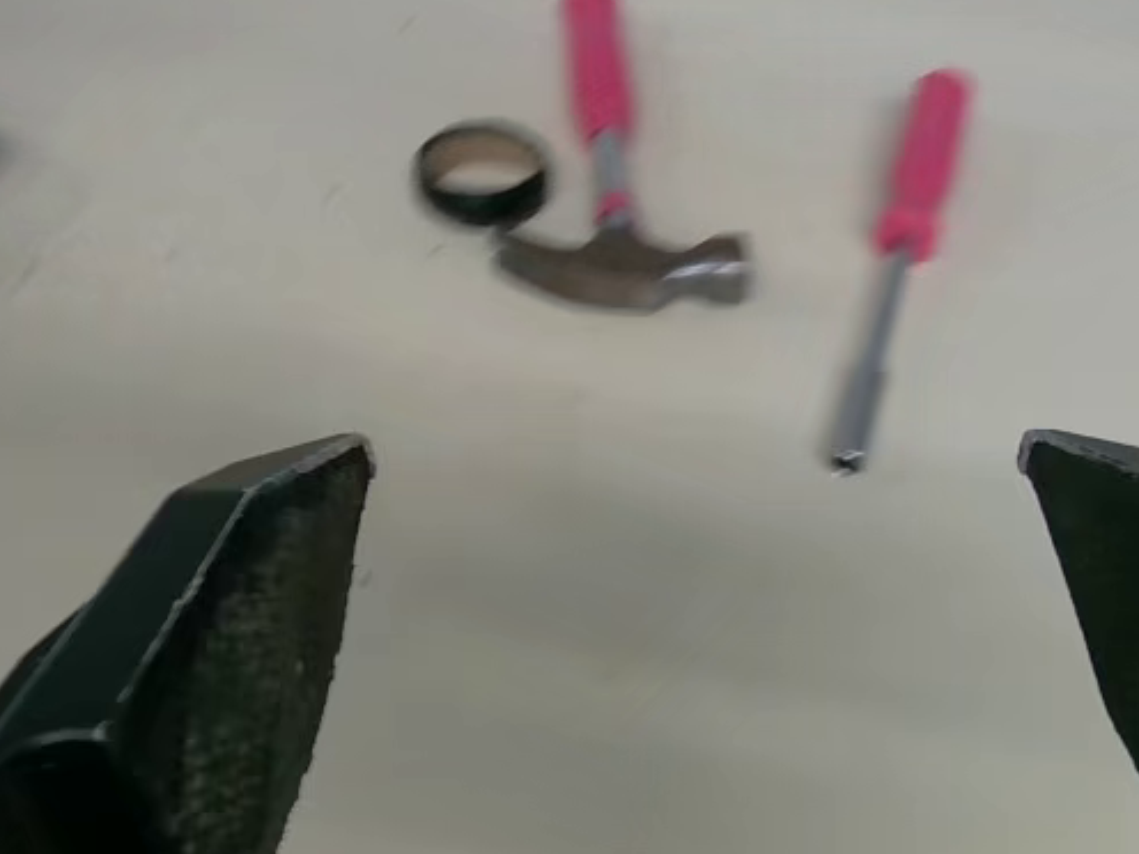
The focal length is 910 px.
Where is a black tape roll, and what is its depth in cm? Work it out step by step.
Pixel: (476, 143)
Opposite edges: (416, 174), (549, 174)
Span in the image = 549 - 416 = 133 px
True span ≈ 4.1 cm
Distance = focal length * true span / span in the image = 910 * 4.1 / 133 = 28.1 cm
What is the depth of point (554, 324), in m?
0.24
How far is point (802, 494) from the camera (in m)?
0.21
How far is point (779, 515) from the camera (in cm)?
20.4
